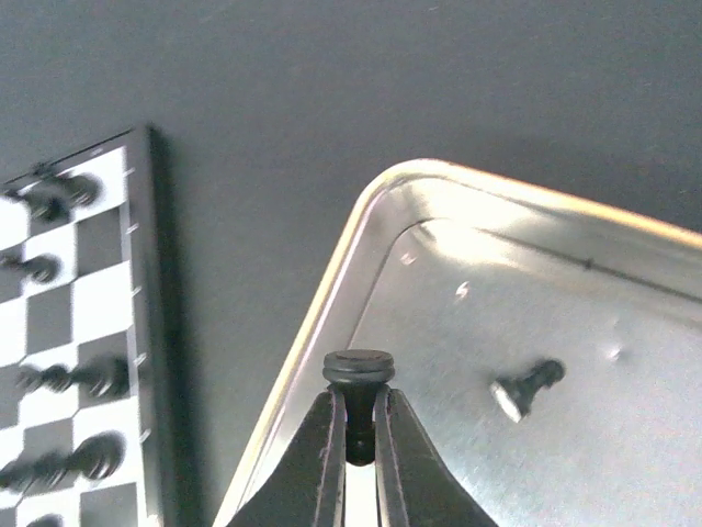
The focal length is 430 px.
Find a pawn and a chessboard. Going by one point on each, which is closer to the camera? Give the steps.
Pawn: at (512, 392), depth ~ 15.3 cm
Chessboard: at (81, 436), depth ~ 18.5 cm
Compare the depths: 15.3 < 18.5
Closer to the camera: pawn
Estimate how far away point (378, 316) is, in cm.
17.4
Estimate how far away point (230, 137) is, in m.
0.222
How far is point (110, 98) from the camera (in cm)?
25.6
